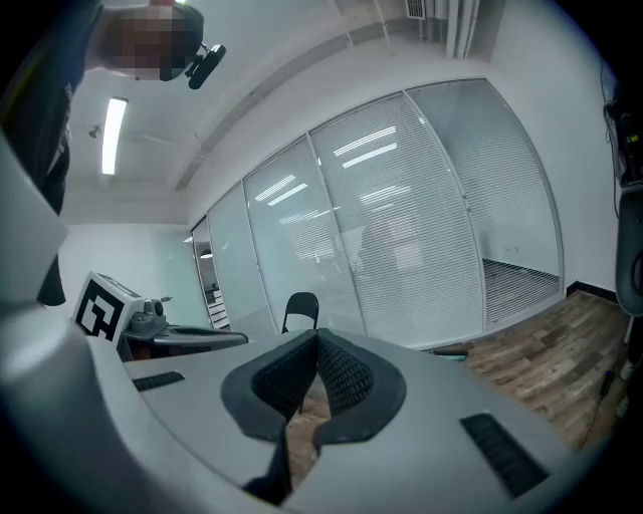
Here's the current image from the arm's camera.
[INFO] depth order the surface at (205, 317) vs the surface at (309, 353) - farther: the surface at (205, 317)
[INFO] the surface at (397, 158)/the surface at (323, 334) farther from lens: the surface at (397, 158)
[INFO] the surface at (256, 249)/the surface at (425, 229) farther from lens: the surface at (256, 249)
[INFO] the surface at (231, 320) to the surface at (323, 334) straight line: 2.841 metres
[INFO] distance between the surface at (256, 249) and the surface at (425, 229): 1.819 metres
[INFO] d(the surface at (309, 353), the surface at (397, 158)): 1.498 metres
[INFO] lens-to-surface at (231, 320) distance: 2.252 metres
